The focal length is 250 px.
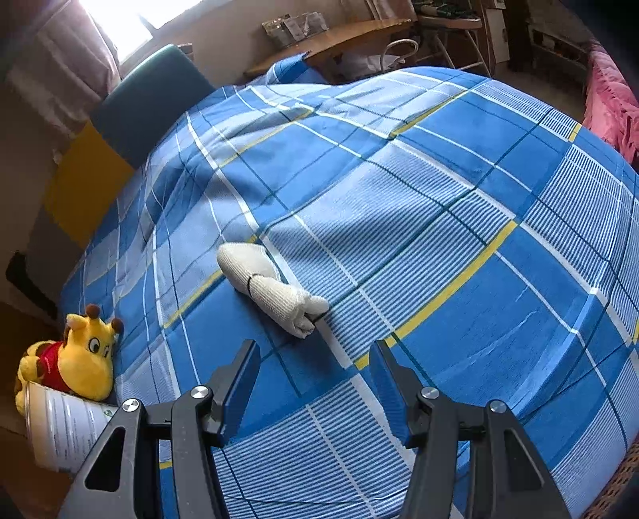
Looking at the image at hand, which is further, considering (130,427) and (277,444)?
(277,444)

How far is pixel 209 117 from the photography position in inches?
16.04

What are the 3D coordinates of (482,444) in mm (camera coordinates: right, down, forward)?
(55, 54, 52)

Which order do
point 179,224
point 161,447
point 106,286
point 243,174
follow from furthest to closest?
point 106,286 → point 179,224 → point 243,174 → point 161,447

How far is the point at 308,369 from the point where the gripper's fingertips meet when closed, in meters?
0.048

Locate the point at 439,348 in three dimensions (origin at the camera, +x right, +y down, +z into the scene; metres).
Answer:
(0.078, 0.044, 0.135)

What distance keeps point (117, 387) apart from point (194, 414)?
0.351 metres

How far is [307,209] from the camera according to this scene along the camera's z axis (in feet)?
0.745

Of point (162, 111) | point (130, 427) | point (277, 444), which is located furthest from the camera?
point (162, 111)

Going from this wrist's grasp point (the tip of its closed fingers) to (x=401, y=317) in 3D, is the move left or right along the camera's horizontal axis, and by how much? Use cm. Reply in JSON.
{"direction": "right", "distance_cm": 5.7}

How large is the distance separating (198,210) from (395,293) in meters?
0.290

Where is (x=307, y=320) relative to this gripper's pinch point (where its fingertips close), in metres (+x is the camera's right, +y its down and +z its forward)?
(-0.006, -0.008, 0.037)

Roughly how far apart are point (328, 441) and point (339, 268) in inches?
5.04

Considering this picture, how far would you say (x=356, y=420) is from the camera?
138 mm

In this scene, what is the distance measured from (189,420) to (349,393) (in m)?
0.113

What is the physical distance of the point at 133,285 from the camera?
0.353 metres

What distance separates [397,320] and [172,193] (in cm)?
40.2

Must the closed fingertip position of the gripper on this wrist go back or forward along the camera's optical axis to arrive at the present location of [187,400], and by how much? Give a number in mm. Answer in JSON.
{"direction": "back", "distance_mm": 61}

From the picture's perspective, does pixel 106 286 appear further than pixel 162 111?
No

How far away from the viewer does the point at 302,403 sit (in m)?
0.158

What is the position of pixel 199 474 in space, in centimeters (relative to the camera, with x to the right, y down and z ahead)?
(-2.8, 4.8, 4.0)

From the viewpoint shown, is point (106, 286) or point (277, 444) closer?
point (277, 444)

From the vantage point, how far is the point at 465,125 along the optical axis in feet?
0.623

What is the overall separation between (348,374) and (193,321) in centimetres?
17.5

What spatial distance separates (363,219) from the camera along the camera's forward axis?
19.5 cm

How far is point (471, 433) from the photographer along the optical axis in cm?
5.9

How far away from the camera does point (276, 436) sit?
154 millimetres
